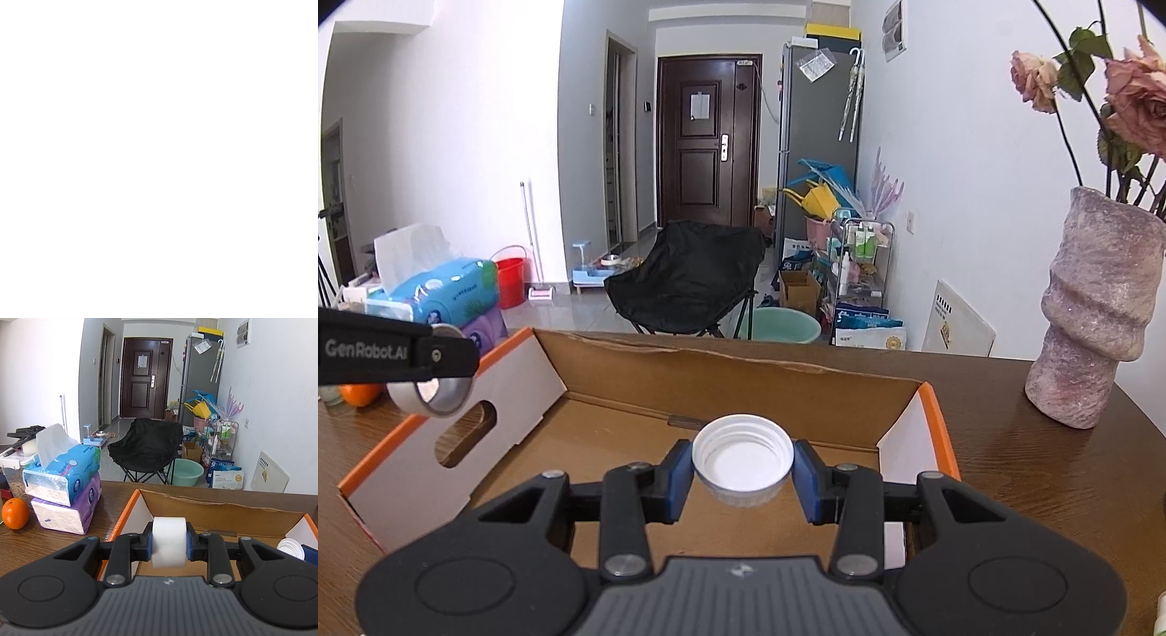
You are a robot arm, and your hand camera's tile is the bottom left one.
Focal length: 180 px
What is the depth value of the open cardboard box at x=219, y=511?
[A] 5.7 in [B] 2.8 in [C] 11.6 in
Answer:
C
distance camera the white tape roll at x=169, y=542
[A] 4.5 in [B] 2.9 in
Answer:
A
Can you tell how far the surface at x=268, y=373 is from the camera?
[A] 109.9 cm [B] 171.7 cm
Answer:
A
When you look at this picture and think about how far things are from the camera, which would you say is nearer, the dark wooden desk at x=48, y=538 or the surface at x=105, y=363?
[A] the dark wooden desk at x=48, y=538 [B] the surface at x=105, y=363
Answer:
A
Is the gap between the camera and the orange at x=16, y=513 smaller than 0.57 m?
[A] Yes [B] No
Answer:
A
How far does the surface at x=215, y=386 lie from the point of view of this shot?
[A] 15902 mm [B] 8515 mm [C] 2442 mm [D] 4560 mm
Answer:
C
